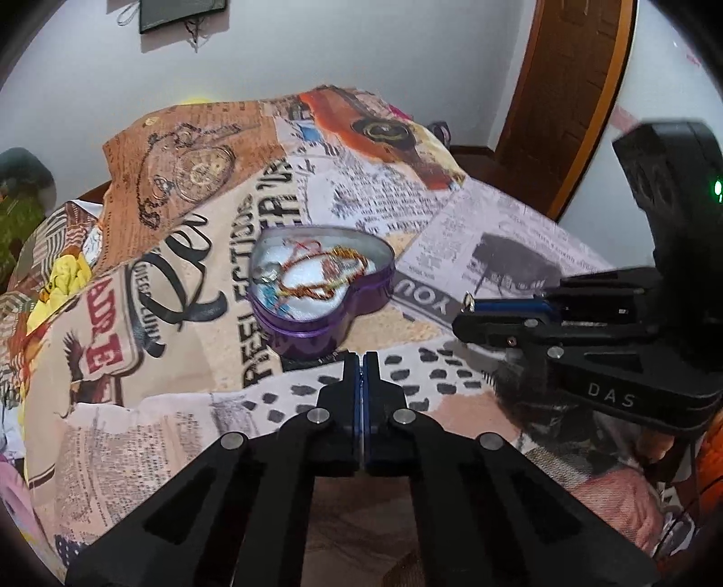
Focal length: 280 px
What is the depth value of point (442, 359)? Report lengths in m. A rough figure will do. Roughly 0.16 m from the viewpoint.
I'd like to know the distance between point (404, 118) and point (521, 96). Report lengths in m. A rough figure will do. I'd say 1.58 m.
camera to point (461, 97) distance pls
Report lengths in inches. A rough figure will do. It's about 58 in away.
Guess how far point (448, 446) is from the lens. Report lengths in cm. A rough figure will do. The depth is 6 cm.
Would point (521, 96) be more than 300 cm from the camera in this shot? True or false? False.
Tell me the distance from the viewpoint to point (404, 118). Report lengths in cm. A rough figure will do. 63 cm from the camera.
